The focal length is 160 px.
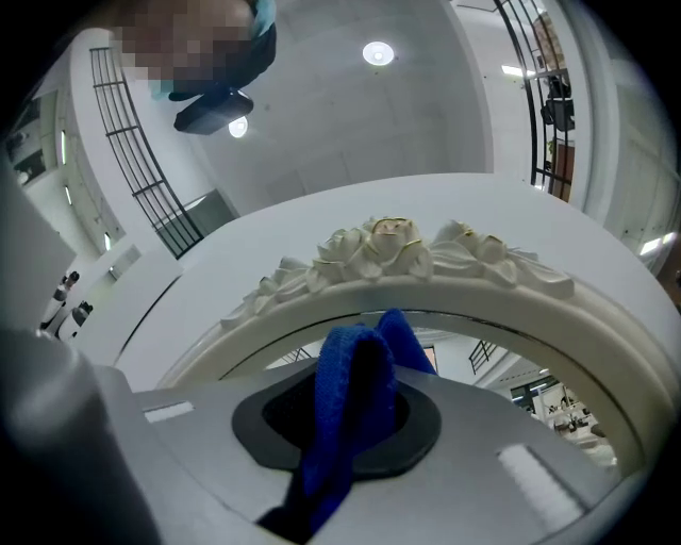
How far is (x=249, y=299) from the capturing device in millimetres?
156

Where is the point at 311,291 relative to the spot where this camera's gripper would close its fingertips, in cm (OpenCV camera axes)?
(-1.8, -4.0, 3.4)

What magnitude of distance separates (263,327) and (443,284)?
6.29 inches

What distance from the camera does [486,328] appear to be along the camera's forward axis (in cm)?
9.6

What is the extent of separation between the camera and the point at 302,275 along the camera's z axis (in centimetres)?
14.9

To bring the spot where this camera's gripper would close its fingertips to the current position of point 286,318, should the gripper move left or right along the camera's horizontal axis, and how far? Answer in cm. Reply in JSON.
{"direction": "left", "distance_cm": 4.3}

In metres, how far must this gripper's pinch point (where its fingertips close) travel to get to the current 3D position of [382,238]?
0.10

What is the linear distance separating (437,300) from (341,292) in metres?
0.08

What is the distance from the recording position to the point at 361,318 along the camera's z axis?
0.489ft

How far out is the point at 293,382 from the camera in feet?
0.23

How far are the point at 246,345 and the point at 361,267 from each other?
0.448ft

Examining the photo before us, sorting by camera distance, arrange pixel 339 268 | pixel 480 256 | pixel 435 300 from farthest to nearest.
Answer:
pixel 339 268, pixel 435 300, pixel 480 256

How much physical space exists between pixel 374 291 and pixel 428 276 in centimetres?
4.4

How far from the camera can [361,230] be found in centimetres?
14.5

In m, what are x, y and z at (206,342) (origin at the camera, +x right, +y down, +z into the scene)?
(-0.142, 0.071, 0.137)

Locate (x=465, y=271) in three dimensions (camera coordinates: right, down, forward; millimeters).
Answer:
(87, -3, 95)

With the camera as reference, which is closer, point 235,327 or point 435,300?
point 435,300

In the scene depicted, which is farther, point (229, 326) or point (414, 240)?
point (229, 326)

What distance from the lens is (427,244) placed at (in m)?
0.12

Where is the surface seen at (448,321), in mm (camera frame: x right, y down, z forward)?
(90, 38, 117)

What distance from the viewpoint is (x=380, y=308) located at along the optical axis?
5.40 inches

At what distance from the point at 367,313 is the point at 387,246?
0.06 m

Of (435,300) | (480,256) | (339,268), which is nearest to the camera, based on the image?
(480,256)

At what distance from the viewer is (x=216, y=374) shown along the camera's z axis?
0.426ft

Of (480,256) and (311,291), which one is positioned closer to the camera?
(480,256)

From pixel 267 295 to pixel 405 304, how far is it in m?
0.13
